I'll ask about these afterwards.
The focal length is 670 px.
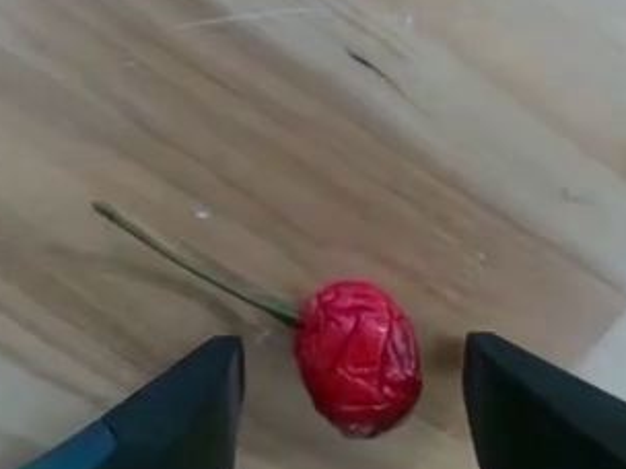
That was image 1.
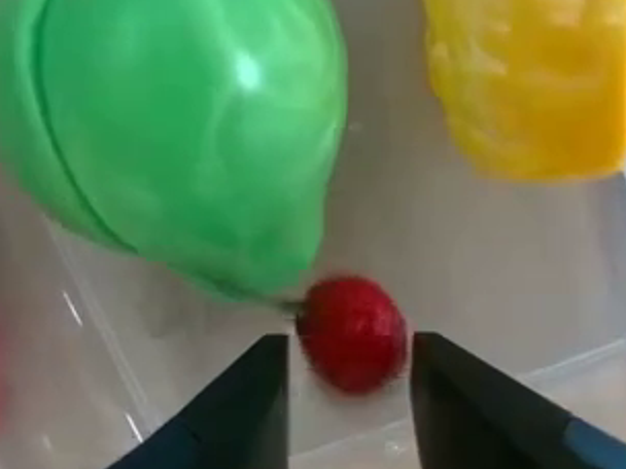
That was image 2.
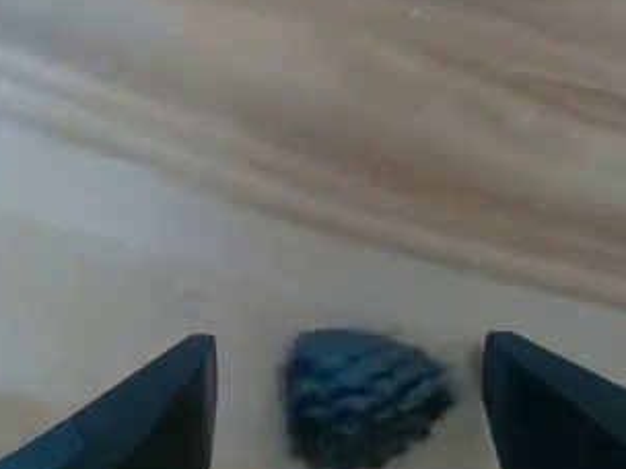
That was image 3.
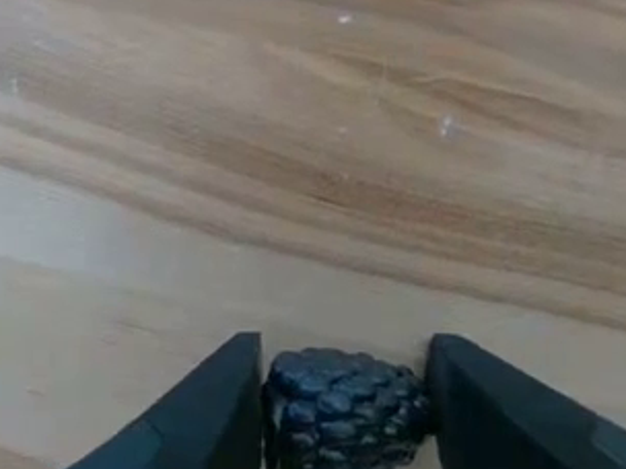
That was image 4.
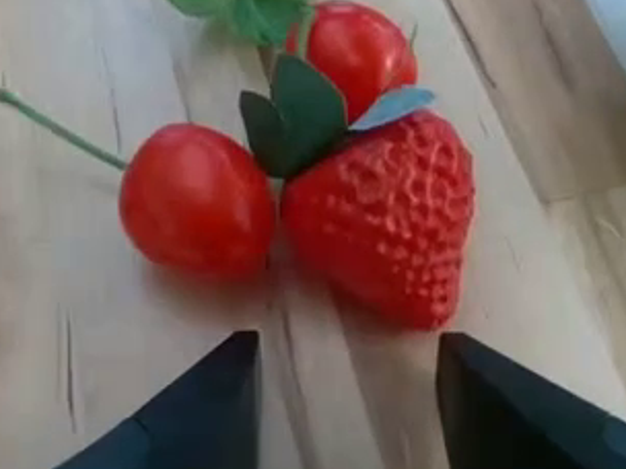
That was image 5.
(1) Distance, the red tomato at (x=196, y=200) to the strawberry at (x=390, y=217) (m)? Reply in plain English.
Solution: ~0.030 m
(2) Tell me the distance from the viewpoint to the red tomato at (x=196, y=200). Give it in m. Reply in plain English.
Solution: 0.102 m, roughly.
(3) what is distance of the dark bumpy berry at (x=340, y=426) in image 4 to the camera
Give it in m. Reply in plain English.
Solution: That's 0.096 m.
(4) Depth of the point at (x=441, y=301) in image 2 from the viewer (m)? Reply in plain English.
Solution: 0.132 m, roughly.
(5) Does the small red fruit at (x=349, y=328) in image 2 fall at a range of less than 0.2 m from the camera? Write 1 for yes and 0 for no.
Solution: 1
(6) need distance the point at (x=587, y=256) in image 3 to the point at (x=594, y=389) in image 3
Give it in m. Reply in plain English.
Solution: That's roughly 0.035 m.
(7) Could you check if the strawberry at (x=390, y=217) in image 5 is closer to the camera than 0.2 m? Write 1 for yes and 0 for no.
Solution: 1
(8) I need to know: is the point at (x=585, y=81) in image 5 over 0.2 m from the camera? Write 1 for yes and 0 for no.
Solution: 0
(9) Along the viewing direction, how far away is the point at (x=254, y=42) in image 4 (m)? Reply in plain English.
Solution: The depth is 0.106 m.
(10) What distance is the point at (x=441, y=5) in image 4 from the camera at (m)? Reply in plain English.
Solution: Around 0.103 m.
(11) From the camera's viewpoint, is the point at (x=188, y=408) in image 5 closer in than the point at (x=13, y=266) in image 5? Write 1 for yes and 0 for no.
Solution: 1
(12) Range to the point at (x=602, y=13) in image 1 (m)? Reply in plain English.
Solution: Around 0.102 m.
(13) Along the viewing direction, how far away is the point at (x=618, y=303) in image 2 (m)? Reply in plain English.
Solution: 0.132 m or so.
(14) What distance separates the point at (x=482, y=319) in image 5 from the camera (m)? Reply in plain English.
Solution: I'd estimate 0.119 m.
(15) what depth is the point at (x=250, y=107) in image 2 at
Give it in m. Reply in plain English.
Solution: Approximately 0.082 m.
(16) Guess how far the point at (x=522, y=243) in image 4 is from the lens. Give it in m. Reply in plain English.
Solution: 0.108 m or so.
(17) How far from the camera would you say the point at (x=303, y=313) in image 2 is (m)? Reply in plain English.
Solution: 0.123 m.
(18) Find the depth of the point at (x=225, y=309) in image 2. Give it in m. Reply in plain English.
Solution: Looks like 0.131 m.
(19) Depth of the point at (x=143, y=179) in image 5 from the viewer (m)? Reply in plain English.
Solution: Somewhere near 0.104 m.
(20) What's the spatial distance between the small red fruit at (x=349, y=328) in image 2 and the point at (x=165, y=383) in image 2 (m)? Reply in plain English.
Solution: Best guess: 0.044 m.
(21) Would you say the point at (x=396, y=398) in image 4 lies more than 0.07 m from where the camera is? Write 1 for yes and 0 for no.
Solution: 1
